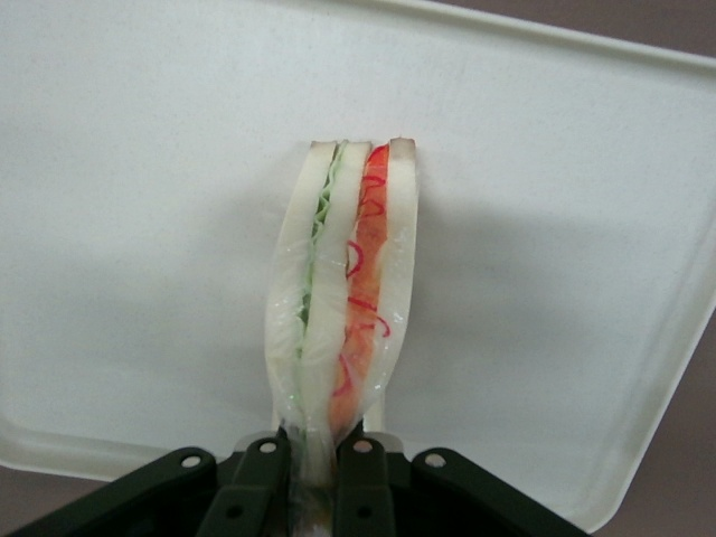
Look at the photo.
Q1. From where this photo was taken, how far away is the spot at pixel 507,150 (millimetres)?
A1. 199mm

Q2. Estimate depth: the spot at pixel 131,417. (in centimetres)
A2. 24.9cm

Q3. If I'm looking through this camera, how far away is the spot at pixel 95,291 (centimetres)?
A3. 22.4cm

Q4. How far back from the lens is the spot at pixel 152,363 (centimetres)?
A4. 23.7cm

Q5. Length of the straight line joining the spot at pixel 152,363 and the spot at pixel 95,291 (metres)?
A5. 0.048m

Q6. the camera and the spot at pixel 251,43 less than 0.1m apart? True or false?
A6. false

